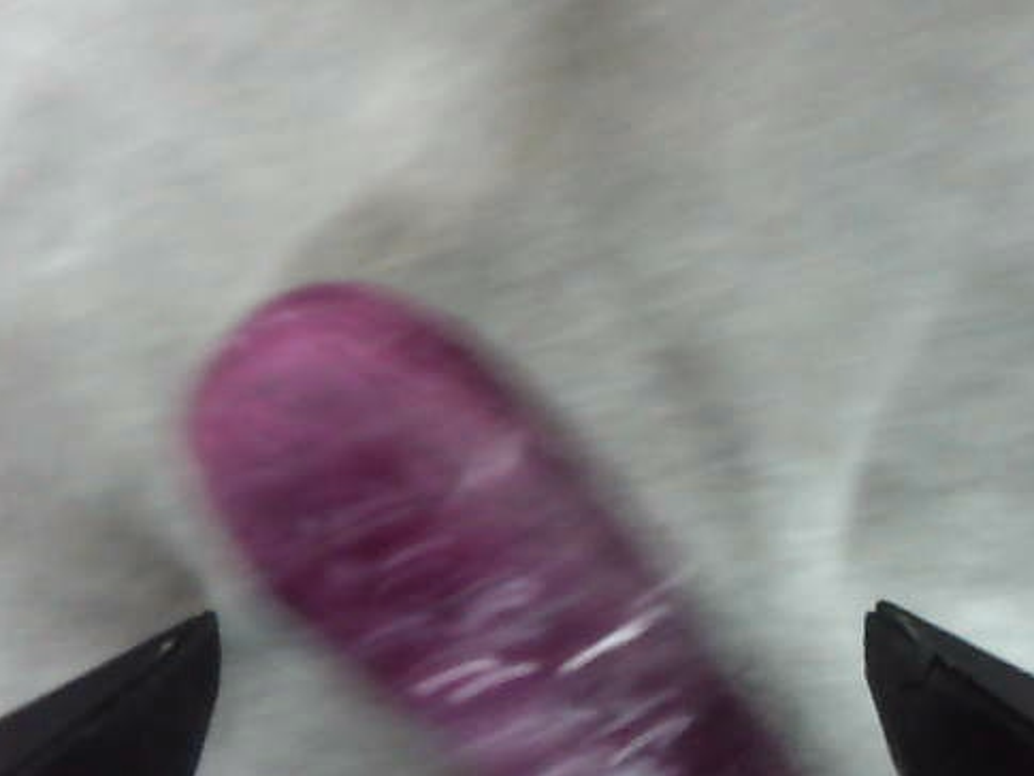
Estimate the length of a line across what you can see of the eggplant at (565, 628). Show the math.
Actual span: about 3.3 cm
Opposite edges: (449, 754), (639, 549)
Span in pixels = sqrt((639 - 449)^2 + (754 - 549)^2) = 280 px
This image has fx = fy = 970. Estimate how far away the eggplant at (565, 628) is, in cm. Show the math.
Distance from the camera = focal length * actual span / span in pixels = 970 * 3.3 / 280 = 11.4 cm
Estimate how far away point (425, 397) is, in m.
0.106
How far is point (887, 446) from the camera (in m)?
0.158
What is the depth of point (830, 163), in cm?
15.1
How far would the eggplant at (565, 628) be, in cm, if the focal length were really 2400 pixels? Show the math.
Distance from the camera = focal length * actual span / span in pixels = 2400 * 3.3 / 280 = 28.3 cm
